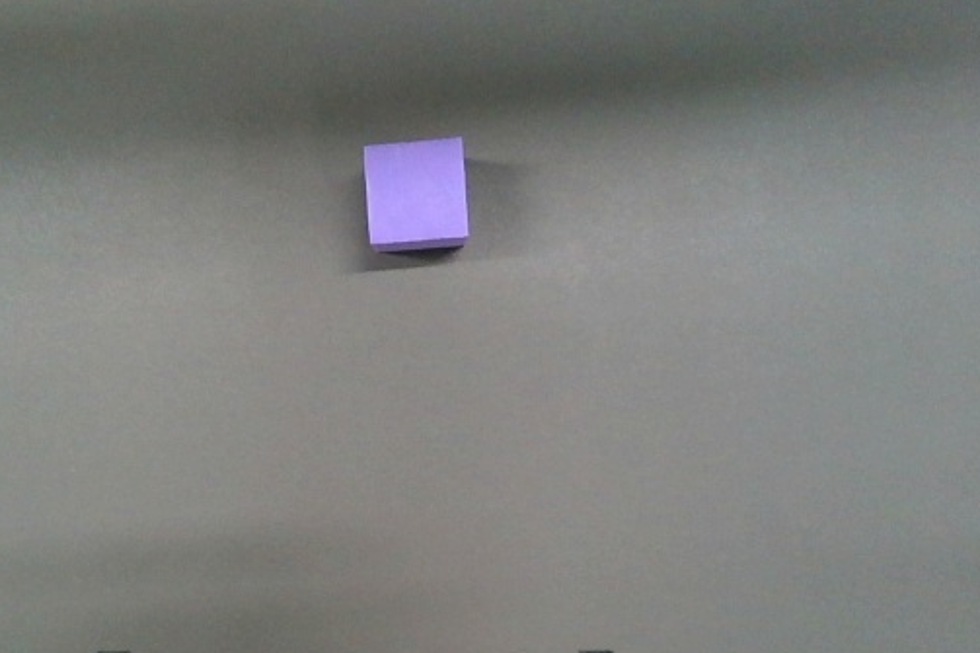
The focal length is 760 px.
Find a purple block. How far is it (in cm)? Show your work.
Location: (414, 180)
Edge pixels: (412, 142), (420, 247)
Size in the image = √((420 - 412)² + (247 - 142)²) = 105 px
Actual size ≈ 6.4 cm
Distance from the camera = focal length × actual size / size in the image = 760 × 6.4 / 105 = 46.3 cm
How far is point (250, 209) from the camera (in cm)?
52.5
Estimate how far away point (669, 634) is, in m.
0.546
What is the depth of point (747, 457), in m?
0.528
